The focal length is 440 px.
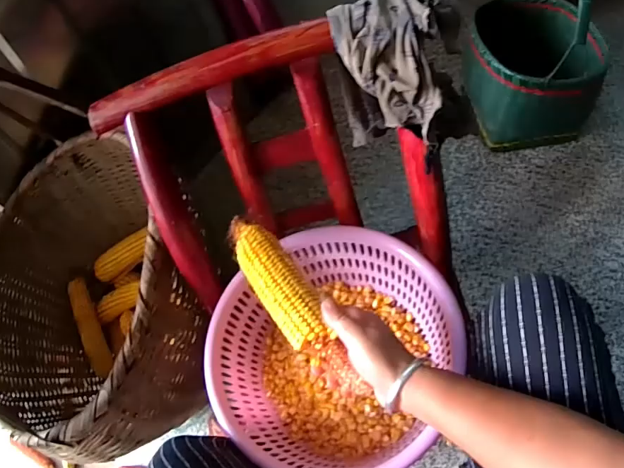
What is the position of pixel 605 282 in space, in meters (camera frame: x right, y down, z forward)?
(0.574, 0.094, 0.718)

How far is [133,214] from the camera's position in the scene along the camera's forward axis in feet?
2.769

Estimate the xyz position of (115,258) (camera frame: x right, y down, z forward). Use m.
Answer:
(-0.422, 0.044, 0.852)

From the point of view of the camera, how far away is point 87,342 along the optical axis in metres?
0.819

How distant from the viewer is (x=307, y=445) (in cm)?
49.1

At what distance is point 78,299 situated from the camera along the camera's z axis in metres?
0.815

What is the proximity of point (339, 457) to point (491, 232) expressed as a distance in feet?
1.827

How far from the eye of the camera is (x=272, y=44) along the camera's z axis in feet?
1.265

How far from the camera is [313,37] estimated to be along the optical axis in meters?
0.383

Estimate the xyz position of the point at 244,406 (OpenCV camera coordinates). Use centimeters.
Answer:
(-9.1, 19.9, 49.0)

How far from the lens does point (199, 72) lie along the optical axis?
1.311 feet

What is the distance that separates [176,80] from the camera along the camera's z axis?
0.404 metres

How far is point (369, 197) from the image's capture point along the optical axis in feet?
2.980

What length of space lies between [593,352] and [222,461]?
1.193 ft

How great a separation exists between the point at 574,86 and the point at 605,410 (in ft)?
1.947
